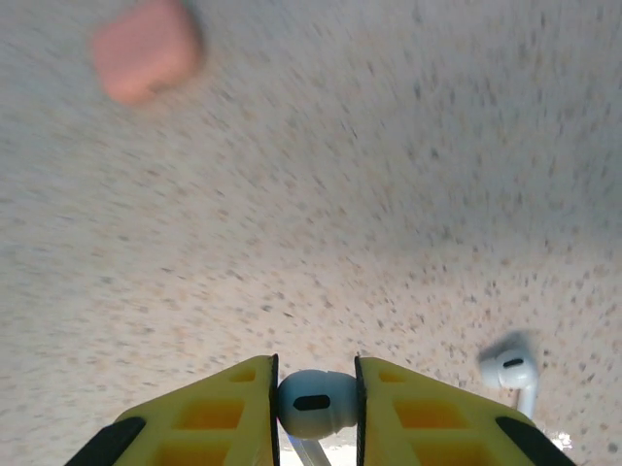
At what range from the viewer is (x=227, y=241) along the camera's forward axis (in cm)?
19.9

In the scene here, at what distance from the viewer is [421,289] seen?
0.176 meters

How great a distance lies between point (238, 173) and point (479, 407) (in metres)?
0.163

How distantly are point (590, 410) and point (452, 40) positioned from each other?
0.174m

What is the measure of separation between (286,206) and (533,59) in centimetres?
13.1

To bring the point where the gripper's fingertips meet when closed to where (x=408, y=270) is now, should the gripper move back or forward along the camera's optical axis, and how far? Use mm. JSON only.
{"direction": "forward", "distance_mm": 85}

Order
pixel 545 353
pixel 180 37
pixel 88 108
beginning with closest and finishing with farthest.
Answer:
pixel 545 353 < pixel 180 37 < pixel 88 108

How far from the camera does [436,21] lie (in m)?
0.179

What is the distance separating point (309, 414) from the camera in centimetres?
8.1

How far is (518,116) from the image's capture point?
169 mm

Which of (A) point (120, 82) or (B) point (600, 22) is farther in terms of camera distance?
(A) point (120, 82)

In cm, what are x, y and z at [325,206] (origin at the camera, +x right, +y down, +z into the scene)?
(0.6, -1.5, 18.8)

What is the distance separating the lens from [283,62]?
196mm

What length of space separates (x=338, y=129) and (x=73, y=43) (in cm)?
17.6

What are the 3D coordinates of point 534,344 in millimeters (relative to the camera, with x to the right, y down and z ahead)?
(96, 47, 164)

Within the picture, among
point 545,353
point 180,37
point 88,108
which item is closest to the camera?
point 545,353

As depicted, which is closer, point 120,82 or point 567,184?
point 567,184

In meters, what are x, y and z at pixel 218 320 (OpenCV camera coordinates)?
(-0.049, 0.044, 0.199)

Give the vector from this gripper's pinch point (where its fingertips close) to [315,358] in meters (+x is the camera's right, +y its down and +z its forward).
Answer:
(0.000, 0.025, 0.093)

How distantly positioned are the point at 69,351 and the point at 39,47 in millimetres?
188

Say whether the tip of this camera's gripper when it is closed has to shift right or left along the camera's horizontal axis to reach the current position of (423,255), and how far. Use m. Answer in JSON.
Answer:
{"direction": "right", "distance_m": 0.050}

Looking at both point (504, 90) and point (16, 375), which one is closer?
point (504, 90)

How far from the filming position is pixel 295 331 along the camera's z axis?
18.9 centimetres

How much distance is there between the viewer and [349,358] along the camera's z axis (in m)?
0.182

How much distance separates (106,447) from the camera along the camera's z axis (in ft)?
0.180

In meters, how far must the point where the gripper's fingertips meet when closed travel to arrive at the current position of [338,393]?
0.010

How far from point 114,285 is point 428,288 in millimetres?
170
